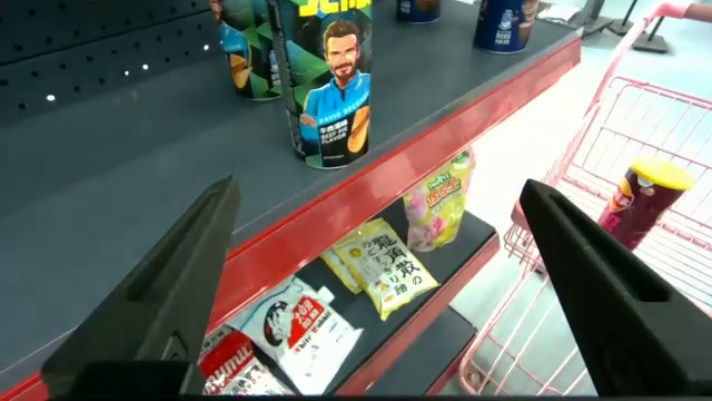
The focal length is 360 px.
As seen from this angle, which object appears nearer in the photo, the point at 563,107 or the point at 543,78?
the point at 543,78

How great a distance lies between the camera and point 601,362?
9.0cm

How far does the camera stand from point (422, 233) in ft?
2.355

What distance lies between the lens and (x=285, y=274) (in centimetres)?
26.8

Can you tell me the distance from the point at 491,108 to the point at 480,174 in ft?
4.471

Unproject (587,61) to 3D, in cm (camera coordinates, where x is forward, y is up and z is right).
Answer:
(250.7, 102.7, 160.9)

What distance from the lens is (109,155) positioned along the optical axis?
327mm

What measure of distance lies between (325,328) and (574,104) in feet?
7.261

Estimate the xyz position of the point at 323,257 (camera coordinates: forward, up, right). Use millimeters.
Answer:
(732, -98, -67)

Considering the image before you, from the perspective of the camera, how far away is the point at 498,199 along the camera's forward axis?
5.208 feet

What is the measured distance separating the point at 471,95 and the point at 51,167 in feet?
1.316

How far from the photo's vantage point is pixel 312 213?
0.900 ft

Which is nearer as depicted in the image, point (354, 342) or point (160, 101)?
point (160, 101)

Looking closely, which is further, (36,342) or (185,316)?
(36,342)

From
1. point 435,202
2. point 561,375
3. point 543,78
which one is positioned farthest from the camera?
point 561,375

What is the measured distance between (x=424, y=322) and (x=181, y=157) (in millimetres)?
527

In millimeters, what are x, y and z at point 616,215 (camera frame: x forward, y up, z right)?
(508, -9, 366)

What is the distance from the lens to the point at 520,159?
1780 millimetres

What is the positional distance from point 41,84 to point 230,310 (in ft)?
1.089

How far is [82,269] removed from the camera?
0.235 meters

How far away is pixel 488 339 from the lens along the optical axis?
1.076m

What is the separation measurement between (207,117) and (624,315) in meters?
0.374

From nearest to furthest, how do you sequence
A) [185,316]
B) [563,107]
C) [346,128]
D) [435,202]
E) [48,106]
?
[185,316] → [346,128] → [48,106] → [435,202] → [563,107]
